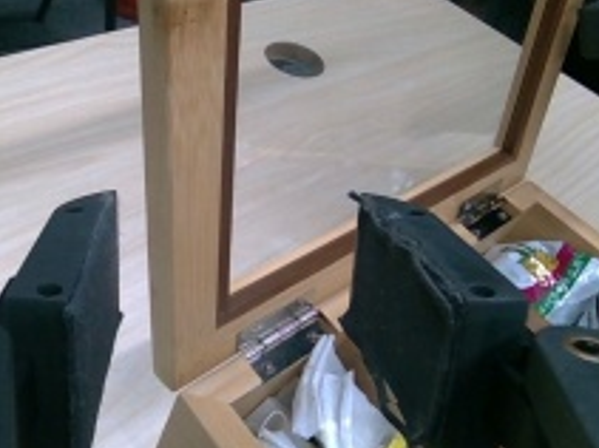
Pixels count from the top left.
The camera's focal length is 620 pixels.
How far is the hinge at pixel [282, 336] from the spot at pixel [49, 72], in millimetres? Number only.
277
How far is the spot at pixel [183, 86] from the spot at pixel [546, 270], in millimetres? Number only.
235
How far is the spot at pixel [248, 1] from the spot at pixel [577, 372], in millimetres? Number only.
117
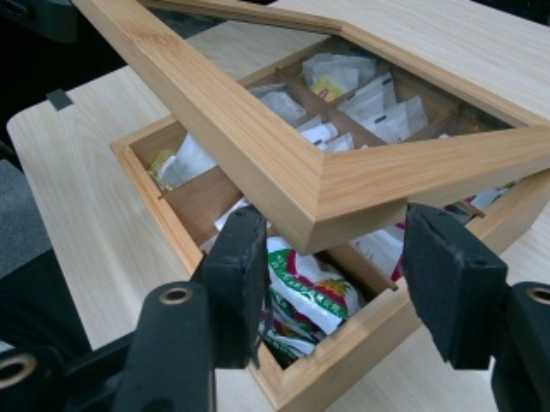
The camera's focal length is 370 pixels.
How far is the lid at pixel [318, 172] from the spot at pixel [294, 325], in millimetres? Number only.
109
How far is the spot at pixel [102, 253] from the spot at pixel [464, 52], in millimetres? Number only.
449
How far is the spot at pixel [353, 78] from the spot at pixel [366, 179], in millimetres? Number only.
231
